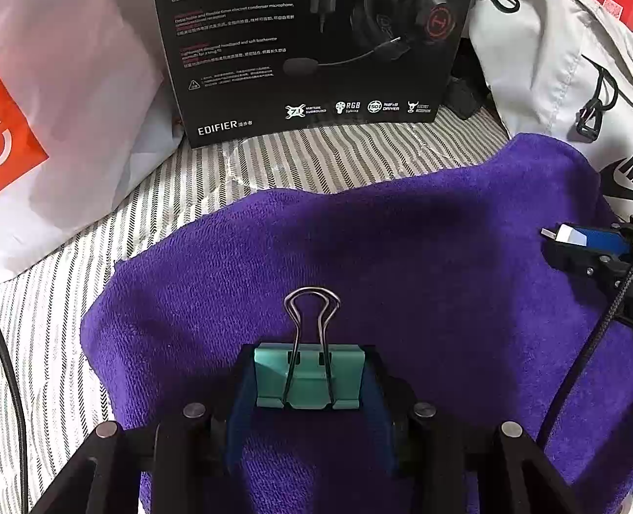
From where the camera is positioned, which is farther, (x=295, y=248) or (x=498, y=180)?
(x=498, y=180)

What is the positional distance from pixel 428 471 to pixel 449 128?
27.2cm

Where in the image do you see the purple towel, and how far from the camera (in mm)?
(411,279), 145 mm

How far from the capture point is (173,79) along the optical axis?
151 mm

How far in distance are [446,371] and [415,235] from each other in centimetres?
7.0

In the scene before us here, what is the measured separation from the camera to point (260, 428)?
0.350 feet

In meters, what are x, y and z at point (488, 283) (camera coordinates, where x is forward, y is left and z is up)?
(0.148, -0.096, -0.013)

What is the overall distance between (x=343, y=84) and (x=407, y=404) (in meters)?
0.203

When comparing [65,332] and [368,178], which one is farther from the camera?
[368,178]

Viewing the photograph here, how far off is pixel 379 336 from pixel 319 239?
5.1cm

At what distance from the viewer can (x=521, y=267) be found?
0.505 ft

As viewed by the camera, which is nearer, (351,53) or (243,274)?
(243,274)

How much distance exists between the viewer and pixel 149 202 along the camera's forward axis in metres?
0.176

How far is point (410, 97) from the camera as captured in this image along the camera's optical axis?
8.37 inches

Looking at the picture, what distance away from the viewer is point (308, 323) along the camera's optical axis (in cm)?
13.0

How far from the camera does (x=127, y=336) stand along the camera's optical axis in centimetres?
9.5

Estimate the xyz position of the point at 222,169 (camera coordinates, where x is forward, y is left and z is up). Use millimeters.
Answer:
(194, 64, 61)

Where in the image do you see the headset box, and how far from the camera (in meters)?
(313,30), 0.150 meters

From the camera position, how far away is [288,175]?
192 millimetres
